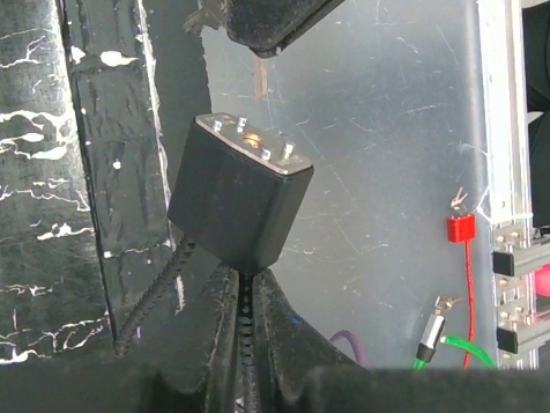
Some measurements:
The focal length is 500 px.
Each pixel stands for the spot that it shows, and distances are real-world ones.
[INFO] Euclidean distance the spot at (127,207) to the spot at (385,231): 29.8 centimetres.
[INFO] the spot at (76,59) / the spot at (288,343) distance: 39.0 centimetres.
[INFO] depth reading for the spot at (452,213): 64.0 centimetres.
[INFO] the spot at (423,251) depth from viewpoint: 61.7 centimetres.
[INFO] estimated depth of the spot at (319,287): 54.0 centimetres.
[INFO] the spot at (76,59) depth value: 40.8 centimetres.
[INFO] farther from camera (the spot at (127,207) vs the spot at (385,231)): The spot at (385,231).
[INFO] distance the spot at (423,251) to the spot at (319,287): 15.7 centimetres.
